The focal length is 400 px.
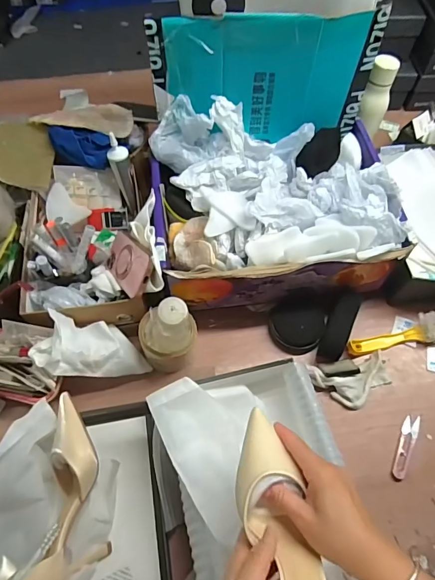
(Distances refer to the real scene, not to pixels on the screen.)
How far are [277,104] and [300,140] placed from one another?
7.3cm

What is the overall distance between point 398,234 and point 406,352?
213mm

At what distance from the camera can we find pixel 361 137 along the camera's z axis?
28.64 inches

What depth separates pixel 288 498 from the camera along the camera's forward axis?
1.274 ft

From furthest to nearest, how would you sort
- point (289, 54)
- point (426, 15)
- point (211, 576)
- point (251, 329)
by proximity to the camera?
point (426, 15)
point (251, 329)
point (289, 54)
point (211, 576)

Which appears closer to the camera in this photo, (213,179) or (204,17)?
(204,17)

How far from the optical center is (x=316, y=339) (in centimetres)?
67.1

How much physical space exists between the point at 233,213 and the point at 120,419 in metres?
0.364

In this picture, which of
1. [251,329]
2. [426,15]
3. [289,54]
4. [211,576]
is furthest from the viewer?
[426,15]

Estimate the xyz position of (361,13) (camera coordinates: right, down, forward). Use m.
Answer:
(0.206, -0.394, 0.564)

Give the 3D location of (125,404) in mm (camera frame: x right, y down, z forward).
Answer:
(-143, 178, 618)

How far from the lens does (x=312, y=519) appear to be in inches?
14.59

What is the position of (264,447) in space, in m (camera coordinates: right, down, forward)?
(0.050, 0.169, 0.426)

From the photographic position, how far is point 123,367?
2.038 ft

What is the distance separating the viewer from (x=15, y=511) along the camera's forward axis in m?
0.472

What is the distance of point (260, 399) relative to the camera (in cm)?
61.6

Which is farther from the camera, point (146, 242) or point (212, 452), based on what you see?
point (146, 242)

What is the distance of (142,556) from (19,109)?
1.050 m

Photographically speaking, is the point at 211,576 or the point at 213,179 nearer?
the point at 211,576

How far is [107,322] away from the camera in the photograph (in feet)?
2.118

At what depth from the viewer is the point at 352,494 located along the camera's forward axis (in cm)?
37.5

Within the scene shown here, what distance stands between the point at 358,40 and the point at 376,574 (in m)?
0.676

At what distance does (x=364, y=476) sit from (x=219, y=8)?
0.702 m
